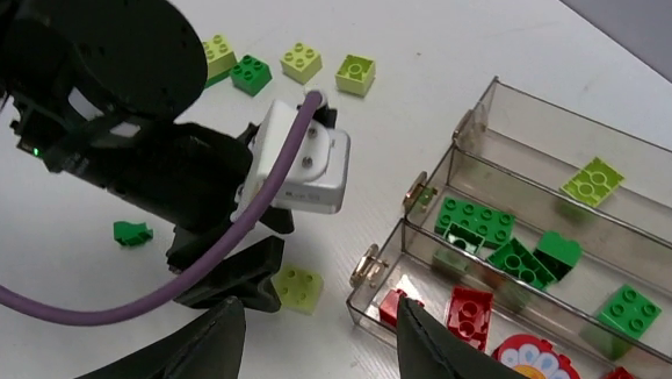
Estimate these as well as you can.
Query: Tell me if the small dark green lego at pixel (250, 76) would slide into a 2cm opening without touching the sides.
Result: no
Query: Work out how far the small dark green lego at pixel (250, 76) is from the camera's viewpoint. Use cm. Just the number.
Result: 47.9
